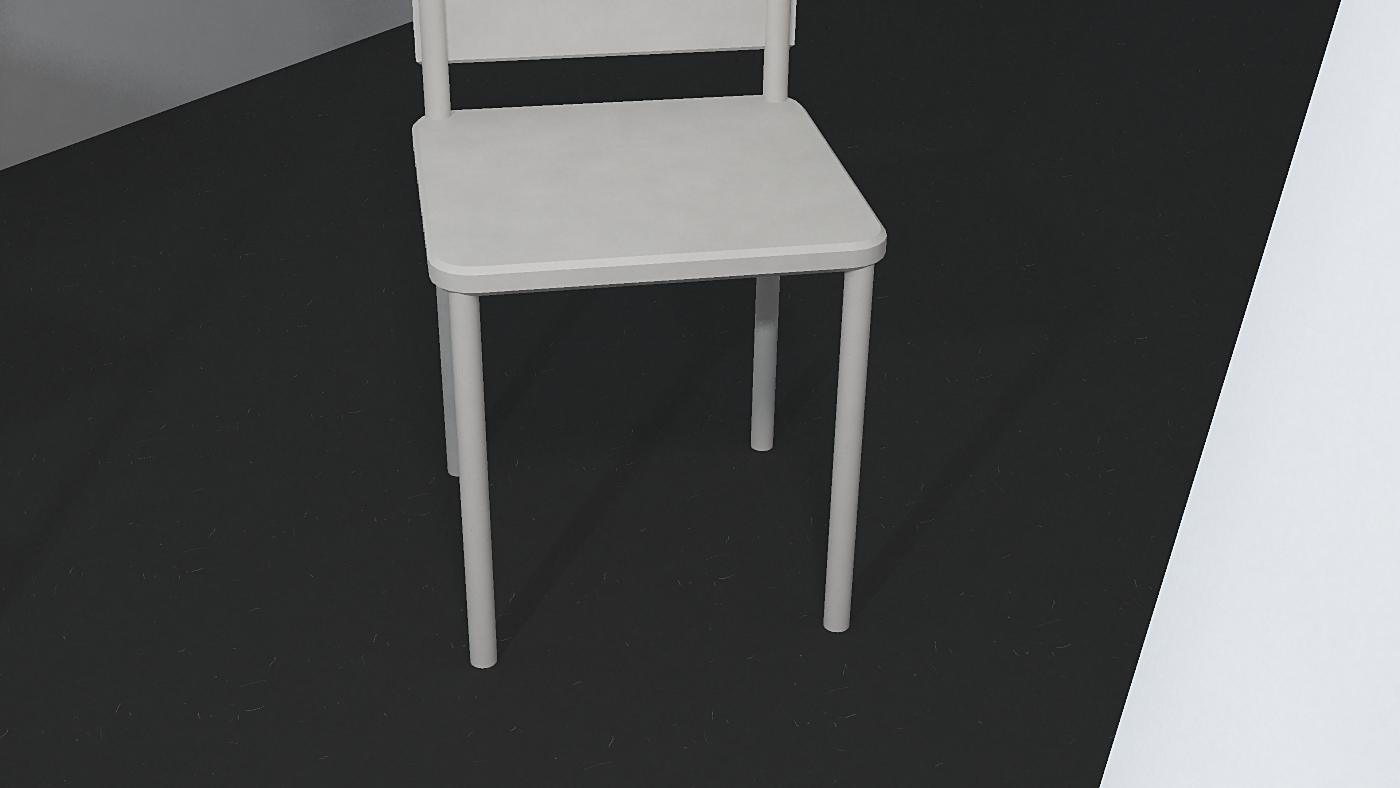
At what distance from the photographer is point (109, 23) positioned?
10.167ft

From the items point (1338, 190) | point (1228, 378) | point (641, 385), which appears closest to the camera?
point (1338, 190)

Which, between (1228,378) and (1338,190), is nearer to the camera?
(1338,190)

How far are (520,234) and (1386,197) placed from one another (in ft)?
5.24

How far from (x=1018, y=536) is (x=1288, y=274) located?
198.7 cm

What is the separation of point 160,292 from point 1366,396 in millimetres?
2624

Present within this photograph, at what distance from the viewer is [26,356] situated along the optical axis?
7.988ft

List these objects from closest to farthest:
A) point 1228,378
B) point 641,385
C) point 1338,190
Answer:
point 1338,190 < point 1228,378 < point 641,385

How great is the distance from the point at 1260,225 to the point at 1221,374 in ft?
1.77

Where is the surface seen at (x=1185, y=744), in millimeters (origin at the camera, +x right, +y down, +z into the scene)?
(42, 30, 154)

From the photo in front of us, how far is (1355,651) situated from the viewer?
13.4 cm

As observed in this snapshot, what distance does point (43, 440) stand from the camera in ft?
7.36

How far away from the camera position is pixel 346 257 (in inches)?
107.27

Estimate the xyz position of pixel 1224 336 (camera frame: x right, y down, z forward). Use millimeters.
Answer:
(745, -82, 2541)

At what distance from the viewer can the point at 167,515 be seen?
2101mm

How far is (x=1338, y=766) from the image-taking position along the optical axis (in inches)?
5.44

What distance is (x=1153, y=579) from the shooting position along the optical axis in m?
2.02

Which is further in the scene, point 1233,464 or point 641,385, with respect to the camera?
point 641,385

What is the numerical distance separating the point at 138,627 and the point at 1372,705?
6.254 ft

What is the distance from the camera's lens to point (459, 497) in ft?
7.03

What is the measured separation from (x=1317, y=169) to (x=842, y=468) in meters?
1.70

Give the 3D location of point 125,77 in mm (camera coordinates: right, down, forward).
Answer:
(-1015, -559, 3161)

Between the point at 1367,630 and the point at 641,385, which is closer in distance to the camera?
the point at 1367,630
